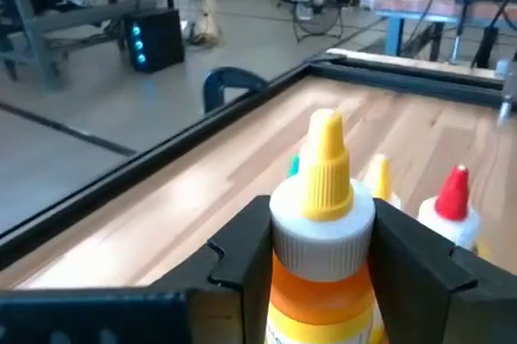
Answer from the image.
### Need depth of the cap near column 453, row 201 from the camera. Use inches. Roughly is fine.
6 in

### Which way is the cap near column 453, row 201, left or right of the gripper jaws?
right

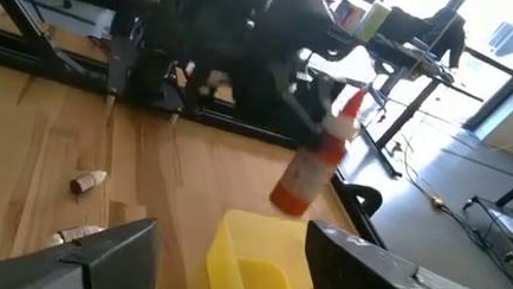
### Need depth of the yellow tray near column 259, row 275 from the camera. Use inches. Roughly is fine.
18 in

### Which way is the yellow tray near column 259, row 275, left or right of the gripper jaws?
right

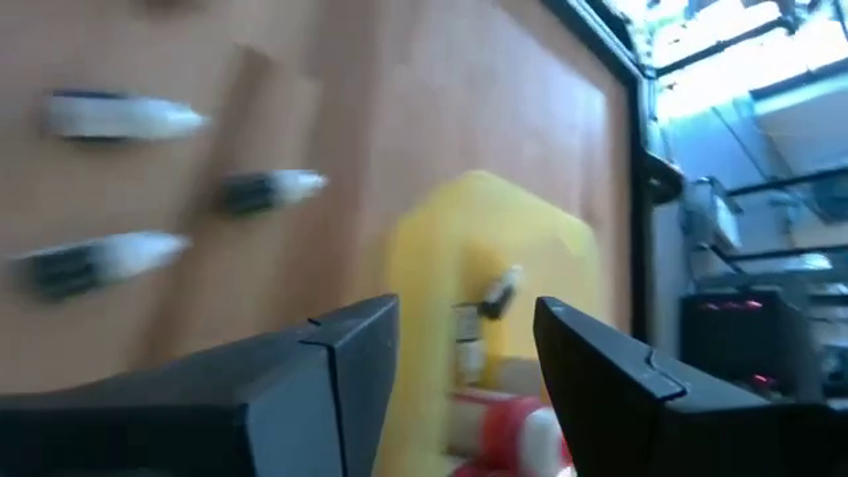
### Need depth of the white-capped bottle near column 89, row 114 from the camera. Use inches. Roughly is fine.
6 in

### Which way is the white-capped bottle near column 89, row 114, left or right of the gripper jaws?
left

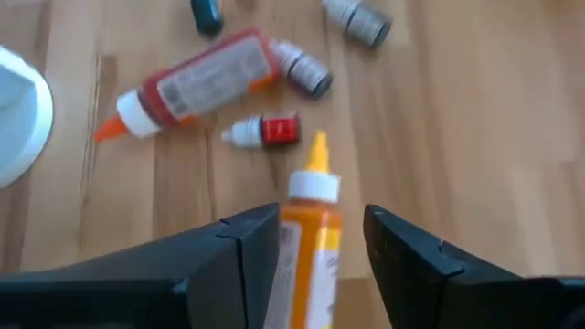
### Need depth of the orange bottle near column 305, row 278 from the camera. Use inches. Roughly is fine.
6 in

